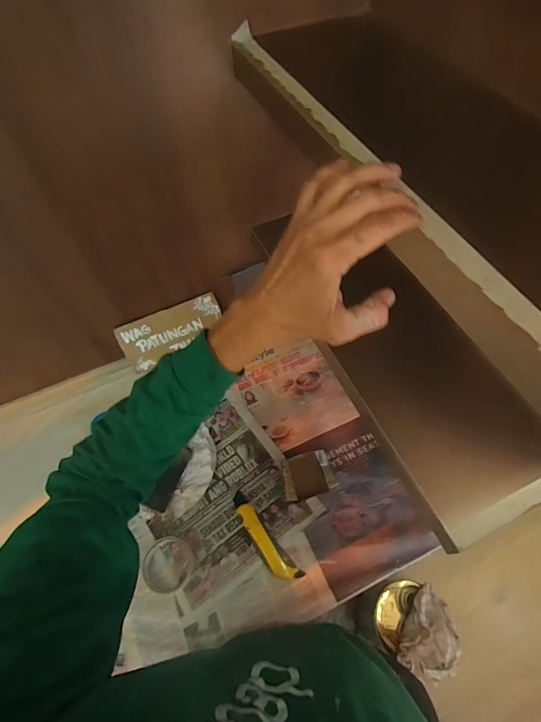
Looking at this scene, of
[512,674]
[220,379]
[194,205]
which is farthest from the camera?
[512,674]

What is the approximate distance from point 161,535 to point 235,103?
692 mm

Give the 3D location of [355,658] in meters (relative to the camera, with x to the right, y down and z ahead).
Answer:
(0.097, 0.337, 0.430)

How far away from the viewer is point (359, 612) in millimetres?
983

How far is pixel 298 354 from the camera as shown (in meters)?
0.84

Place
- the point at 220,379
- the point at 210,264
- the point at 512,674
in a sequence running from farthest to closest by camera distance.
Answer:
the point at 512,674 > the point at 210,264 > the point at 220,379

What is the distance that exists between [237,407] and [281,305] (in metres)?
0.51

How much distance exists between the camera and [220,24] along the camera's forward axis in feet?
1.54

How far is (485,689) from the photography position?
1161mm

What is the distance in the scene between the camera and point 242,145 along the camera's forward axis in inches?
22.97

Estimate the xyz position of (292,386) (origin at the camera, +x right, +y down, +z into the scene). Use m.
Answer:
(0.046, 0.054, 0.801)

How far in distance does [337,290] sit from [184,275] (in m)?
0.59

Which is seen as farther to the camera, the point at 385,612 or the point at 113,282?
the point at 385,612

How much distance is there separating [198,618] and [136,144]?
2.458 ft

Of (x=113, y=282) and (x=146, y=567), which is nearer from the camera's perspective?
(x=146, y=567)

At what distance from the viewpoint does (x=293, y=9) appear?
0.48 metres

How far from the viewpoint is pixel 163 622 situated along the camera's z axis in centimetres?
59.8

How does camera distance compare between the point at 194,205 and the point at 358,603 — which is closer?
the point at 194,205

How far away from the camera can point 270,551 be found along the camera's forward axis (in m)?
0.64

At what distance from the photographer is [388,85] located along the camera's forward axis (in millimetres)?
516

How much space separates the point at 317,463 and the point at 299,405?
5.08 inches

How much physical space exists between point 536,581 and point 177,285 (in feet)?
4.95

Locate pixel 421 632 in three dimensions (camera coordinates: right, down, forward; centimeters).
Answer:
(31.9, 57.3, 80.2)
